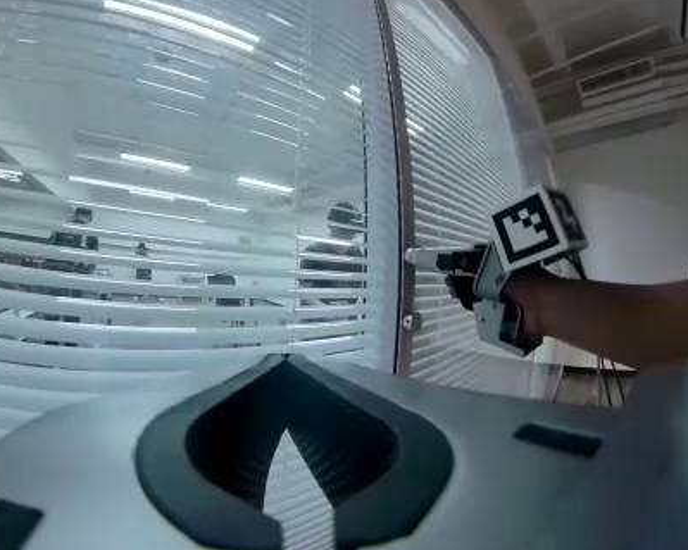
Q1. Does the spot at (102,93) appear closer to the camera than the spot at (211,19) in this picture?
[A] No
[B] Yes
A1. B

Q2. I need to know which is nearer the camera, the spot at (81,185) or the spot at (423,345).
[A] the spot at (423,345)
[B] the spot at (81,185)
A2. B

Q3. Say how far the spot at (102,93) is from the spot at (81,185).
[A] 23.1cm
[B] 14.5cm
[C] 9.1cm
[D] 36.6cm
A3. C

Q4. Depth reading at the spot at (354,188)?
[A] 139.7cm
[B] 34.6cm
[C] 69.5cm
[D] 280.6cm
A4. B

